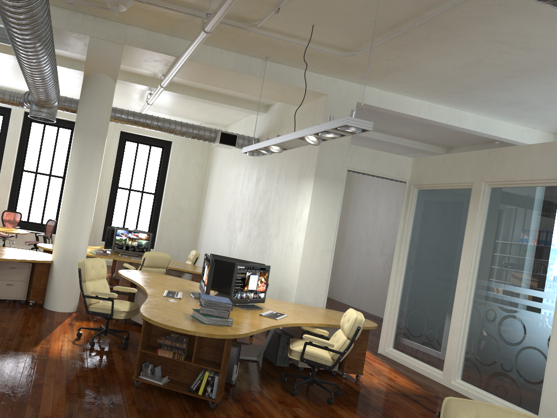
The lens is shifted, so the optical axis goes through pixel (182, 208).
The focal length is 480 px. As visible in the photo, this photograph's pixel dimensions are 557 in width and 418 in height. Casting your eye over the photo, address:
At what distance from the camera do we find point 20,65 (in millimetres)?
6595

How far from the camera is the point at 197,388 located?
15.6 feet

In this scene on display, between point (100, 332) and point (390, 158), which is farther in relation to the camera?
point (390, 158)

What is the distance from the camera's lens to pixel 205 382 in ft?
15.0

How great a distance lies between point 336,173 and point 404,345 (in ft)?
9.89

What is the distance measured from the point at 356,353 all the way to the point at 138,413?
3.45m

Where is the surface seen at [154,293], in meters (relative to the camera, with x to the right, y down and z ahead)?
(-0.35, 1.05, 6.04)

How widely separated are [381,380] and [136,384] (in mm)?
3709

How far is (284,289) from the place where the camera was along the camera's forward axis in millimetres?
8288

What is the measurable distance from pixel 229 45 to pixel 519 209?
180 inches

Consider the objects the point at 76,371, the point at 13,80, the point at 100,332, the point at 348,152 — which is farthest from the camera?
the point at 13,80

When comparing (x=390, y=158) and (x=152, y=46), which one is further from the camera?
(x=390, y=158)

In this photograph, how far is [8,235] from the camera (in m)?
11.7

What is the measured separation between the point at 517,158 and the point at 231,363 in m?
4.66

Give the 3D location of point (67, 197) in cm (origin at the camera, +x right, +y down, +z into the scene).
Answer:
(-176, -18, 742)

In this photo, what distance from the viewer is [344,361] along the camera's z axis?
632 centimetres

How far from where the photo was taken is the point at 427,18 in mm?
5415

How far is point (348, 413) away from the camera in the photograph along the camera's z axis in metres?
5.05

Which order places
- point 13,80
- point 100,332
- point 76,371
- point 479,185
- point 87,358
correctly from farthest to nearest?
point 13,80, point 479,185, point 100,332, point 87,358, point 76,371

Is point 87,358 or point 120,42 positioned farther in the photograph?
point 120,42

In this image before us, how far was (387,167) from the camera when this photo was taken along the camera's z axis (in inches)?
324

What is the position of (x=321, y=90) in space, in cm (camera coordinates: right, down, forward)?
(230, -196, 795)

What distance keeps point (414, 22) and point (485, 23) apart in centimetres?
72
